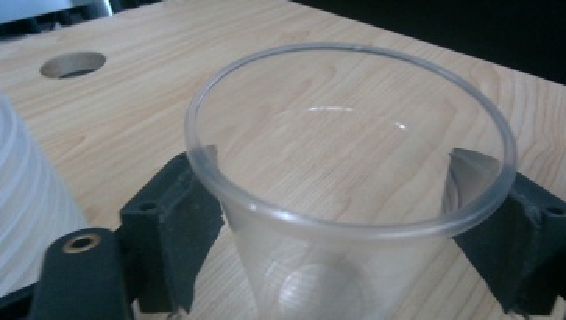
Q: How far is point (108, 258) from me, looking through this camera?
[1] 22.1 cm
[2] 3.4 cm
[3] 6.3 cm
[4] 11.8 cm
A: 3
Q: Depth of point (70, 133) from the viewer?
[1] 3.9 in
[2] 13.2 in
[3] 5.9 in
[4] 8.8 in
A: 4
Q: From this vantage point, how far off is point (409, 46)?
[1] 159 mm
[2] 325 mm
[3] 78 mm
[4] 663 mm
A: 2
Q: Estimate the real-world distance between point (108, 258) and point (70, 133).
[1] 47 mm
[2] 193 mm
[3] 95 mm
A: 2
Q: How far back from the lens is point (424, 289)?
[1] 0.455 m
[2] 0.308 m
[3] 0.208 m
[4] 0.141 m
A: 4
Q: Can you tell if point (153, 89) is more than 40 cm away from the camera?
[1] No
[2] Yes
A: 1
